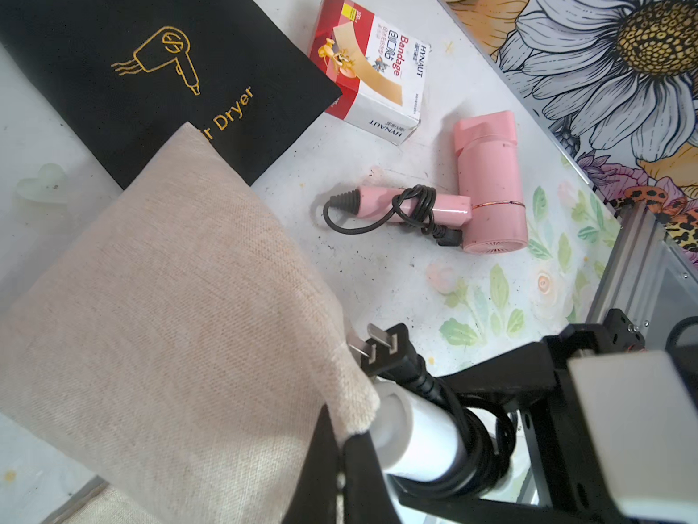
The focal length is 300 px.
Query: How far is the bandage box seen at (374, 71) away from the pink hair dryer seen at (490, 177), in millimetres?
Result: 167 mm
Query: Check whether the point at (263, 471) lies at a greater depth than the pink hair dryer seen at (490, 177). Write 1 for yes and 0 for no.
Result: 0
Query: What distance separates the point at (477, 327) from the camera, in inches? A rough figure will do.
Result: 14 in
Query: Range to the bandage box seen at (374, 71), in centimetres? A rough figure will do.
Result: 32 cm
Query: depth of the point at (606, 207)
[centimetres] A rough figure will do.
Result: 52 cm
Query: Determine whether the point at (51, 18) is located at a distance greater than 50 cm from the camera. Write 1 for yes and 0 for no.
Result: 0
